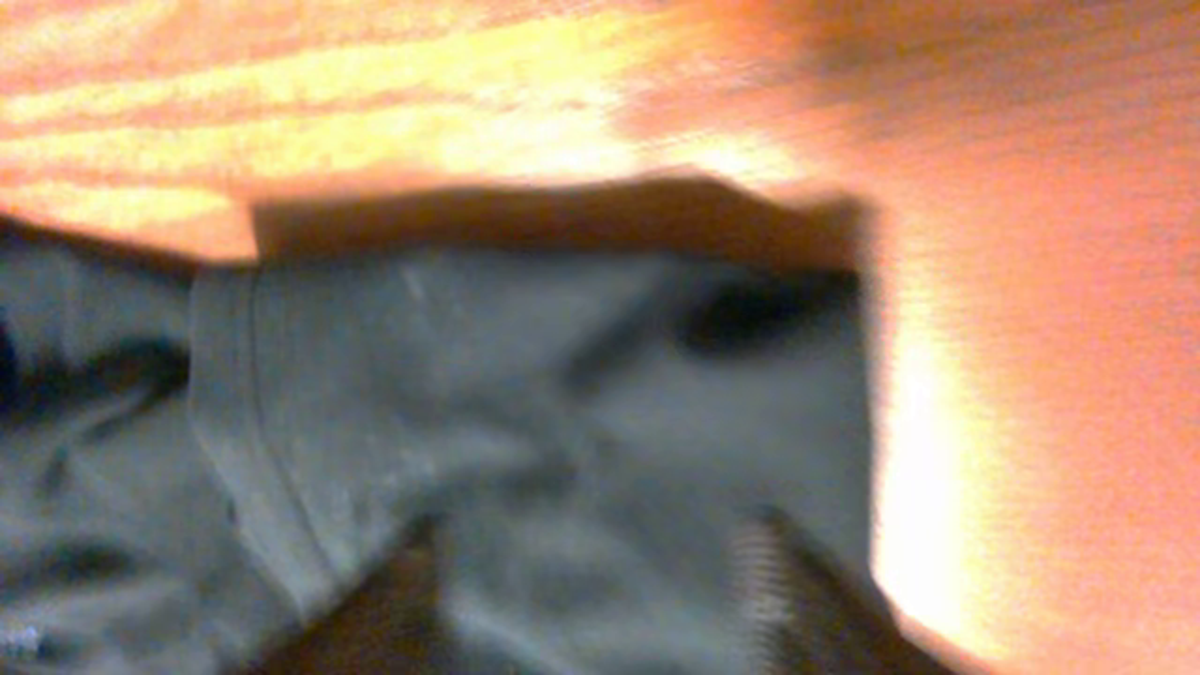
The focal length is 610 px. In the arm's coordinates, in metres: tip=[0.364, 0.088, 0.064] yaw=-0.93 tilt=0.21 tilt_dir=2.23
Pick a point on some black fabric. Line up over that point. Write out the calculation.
Black fabric: pixel (576, 402)
Going straight down, the gripper lands at: (643, 386)
Gap right in the image: about -0.016 m
Gap up in the image: about -0.007 m
Image right, in the arm's axes = (cos(yaw), sin(yaw)) = (cos(-0.93), sin(-0.93)) = (0.598, -0.802)
Image up, in the arm's axes = (-sin(yaw), cos(yaw)) = (0.802, 0.598)
Move = gap right * image right + gap up * image up = -0.016 * (0.598, -0.802) + (-0.007) * (0.802, 0.598) = (-0.015, 0.009) m
New position = tip + move = (0.364, 0.088) + (-0.015, 0.009) = (0.349, 0.097) m
Distance to move = sqrt((-0.015)^2 + 0.009^2) = 0.017 m
Lined up already (within 0.02 m)? 0.017 < 0.02, so yes
